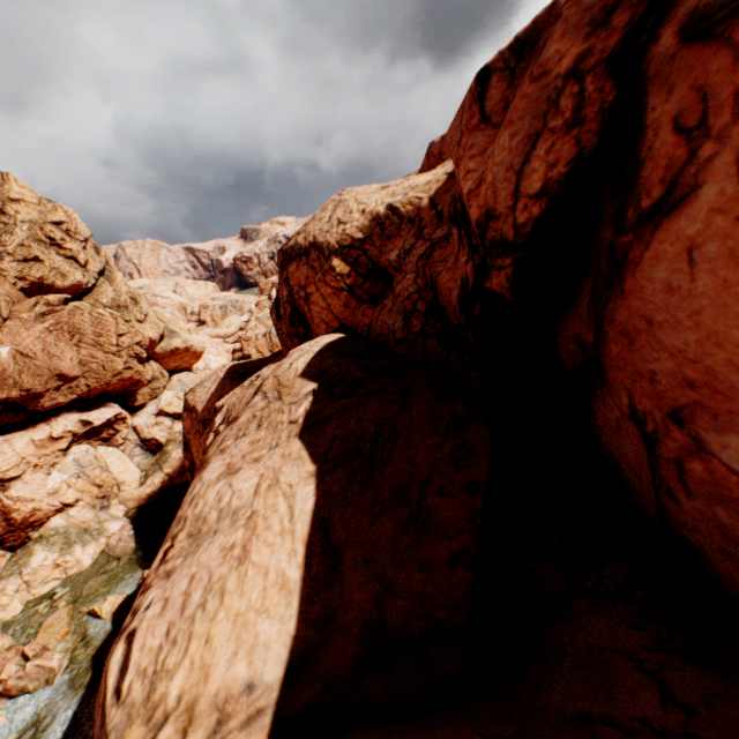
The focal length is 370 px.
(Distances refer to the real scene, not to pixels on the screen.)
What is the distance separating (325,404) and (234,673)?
240 inches

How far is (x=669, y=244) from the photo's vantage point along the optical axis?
5.76 m

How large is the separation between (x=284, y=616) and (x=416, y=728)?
2.68 m

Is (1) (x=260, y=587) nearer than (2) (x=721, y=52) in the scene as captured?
No

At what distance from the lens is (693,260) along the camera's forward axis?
5.35 m

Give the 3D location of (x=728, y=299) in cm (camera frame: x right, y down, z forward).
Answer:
(476, -93, 491)

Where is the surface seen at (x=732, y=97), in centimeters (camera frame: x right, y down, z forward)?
(446, -334, 454)

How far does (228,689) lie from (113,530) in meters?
36.0

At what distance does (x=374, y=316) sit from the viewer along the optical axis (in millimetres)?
15367

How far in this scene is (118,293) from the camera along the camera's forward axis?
137ft

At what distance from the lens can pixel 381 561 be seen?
6.95 m

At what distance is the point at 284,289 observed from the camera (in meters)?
19.6

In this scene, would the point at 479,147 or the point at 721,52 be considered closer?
the point at 721,52

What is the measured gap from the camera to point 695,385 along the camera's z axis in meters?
5.57

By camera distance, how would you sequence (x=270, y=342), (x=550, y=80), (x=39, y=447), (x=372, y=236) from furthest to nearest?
1. (x=270, y=342)
2. (x=39, y=447)
3. (x=372, y=236)
4. (x=550, y=80)

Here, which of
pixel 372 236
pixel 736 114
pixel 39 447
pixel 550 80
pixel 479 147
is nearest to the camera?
pixel 736 114

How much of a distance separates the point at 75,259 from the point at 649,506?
4909cm

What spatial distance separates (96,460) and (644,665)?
4370cm

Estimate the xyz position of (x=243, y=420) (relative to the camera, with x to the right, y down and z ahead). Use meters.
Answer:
(-4.18, 1.70, 12.20)

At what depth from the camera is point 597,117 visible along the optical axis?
6.39 m

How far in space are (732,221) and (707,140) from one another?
1184 mm

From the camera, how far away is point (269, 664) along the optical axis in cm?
625

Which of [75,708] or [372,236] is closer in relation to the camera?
[372,236]
